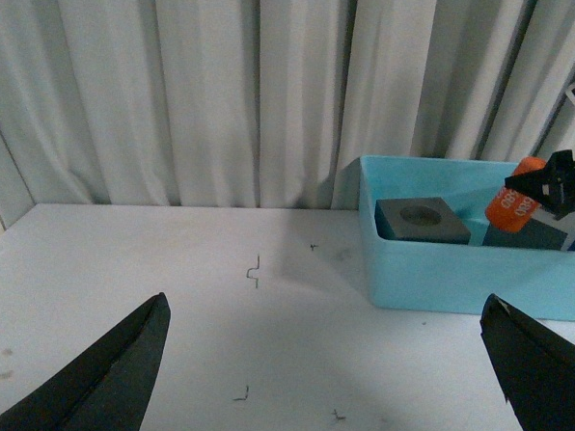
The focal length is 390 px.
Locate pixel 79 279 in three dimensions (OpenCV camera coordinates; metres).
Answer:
(-0.276, 0.085, 0.504)

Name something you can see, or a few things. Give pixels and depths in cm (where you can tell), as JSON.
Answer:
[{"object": "box", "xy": [456, 280]}, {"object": "orange cylinder", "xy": [513, 205], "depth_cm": 45.2}]

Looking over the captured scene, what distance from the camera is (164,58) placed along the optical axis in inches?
20.39

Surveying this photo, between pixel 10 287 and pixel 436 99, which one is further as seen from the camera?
pixel 436 99

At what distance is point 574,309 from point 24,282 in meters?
0.675

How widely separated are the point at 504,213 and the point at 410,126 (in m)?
0.188

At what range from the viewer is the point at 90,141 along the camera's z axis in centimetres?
60.2

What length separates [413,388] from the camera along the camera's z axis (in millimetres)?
375

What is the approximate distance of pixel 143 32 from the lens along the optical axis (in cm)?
51.2

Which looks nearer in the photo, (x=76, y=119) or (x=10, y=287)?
(x=10, y=287)

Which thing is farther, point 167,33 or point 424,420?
point 167,33

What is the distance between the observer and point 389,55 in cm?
50.6

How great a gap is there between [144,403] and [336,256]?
474mm

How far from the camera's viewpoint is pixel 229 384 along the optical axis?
1.234 feet

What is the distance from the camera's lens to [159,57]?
0.532m

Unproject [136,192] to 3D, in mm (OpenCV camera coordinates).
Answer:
(-254, -39, 644)

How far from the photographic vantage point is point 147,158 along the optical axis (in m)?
0.608

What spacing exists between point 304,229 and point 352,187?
0.107m
